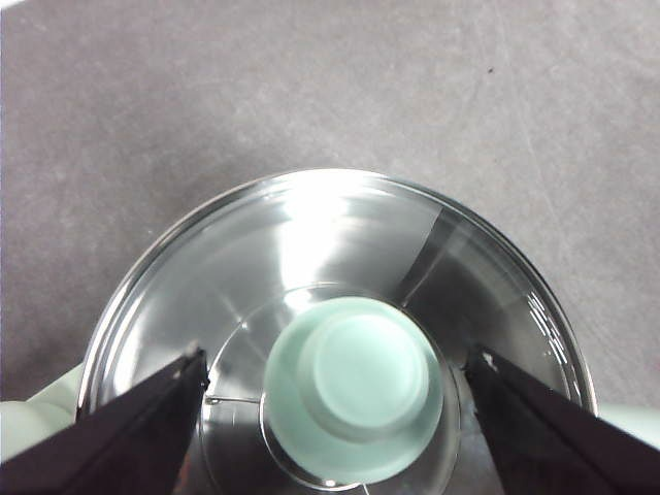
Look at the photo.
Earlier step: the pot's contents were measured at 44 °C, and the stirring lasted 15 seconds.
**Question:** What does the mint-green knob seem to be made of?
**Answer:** Smooth plastic

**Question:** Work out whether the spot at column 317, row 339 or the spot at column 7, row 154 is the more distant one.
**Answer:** The spot at column 7, row 154, I'd say.

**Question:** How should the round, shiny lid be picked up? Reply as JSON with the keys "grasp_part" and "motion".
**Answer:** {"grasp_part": "central knob", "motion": "grip firmly and lift straight up, keeping it level"}

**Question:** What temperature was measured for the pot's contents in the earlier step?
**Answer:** The pot's contents were measured at 44 °C.

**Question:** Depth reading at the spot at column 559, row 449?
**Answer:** It's about 79 mm away.

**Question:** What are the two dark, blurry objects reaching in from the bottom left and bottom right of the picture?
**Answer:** Gripper fingers

